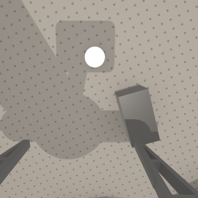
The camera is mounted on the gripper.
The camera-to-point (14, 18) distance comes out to 0.142 m.
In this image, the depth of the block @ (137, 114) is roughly 0.138 m.
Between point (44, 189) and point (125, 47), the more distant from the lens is point (44, 189).
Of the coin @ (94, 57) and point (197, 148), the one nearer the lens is the coin @ (94, 57).
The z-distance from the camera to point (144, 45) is 0.151 m.
